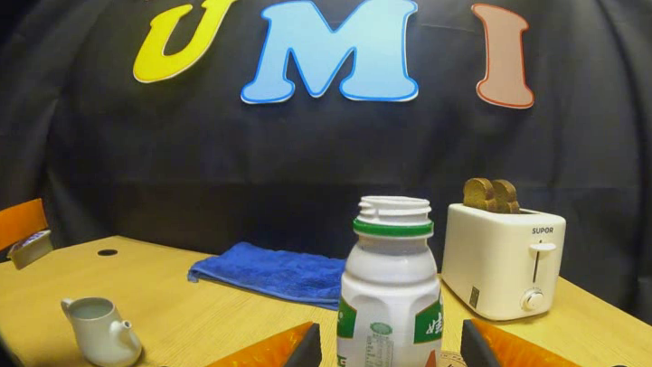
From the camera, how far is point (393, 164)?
20.43 inches

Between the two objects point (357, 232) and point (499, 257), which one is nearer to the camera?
point (357, 232)

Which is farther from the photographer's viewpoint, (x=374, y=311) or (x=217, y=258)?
(x=217, y=258)

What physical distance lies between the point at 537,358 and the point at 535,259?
9.79 inches

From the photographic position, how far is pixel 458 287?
37.4 centimetres

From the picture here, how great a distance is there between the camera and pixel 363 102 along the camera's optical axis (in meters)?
0.520

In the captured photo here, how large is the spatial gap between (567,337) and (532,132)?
0.465 metres

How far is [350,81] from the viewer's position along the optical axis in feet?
1.707

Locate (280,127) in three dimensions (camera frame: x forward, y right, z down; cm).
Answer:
(54.5, -9.1, -12.4)

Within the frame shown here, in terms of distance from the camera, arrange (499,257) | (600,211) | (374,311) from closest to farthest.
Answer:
(374,311), (499,257), (600,211)

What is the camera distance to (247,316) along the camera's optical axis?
0.338 m

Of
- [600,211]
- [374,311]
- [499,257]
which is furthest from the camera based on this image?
[600,211]

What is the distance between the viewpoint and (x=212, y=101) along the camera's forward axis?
0.567 m

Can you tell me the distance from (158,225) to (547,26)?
1.126m

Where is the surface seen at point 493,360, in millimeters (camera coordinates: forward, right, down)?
(81, 64, 83)

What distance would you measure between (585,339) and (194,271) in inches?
23.98

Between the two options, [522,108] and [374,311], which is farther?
[522,108]

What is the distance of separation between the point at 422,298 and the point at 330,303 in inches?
12.09

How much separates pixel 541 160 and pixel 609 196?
191mm

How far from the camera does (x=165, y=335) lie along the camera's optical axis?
10.20 inches

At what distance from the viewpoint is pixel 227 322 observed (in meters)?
0.317

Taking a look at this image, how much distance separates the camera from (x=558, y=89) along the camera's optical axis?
0.462 m

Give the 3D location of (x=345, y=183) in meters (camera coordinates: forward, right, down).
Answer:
(0.534, 0.037, 0.001)
